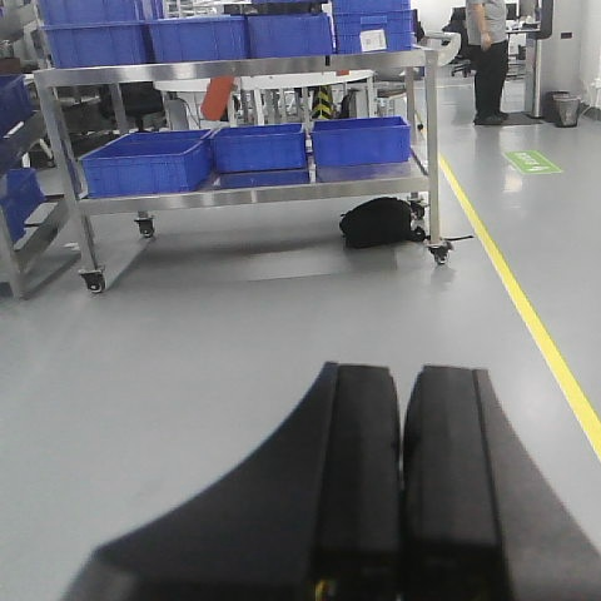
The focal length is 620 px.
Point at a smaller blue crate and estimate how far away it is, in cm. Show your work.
Pixel: (343, 143)
Edge pixels: (313, 144), (410, 139)
Apparent size = √((410 - 313)² + (144 - 139)²) = 97 px
Actual size ≈ 44.1 cm
Depth = focal length × actual size / apparent size = 620 × 44.1 / 97 = 281.9 cm
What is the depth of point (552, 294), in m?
2.285
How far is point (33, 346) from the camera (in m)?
2.106
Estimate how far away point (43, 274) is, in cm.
270.0
